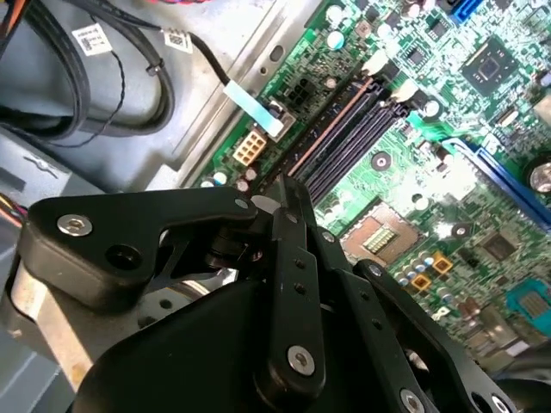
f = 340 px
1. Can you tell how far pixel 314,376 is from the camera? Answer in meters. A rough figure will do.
roughly 0.06 meters
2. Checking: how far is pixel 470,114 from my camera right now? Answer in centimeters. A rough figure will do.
roughly 19 centimeters
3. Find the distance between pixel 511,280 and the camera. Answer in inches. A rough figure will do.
roughly 9 inches
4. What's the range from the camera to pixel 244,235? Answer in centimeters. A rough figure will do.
roughly 11 centimeters
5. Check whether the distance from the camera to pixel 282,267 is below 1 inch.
no
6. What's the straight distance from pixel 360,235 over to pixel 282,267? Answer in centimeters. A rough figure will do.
roughly 15 centimeters
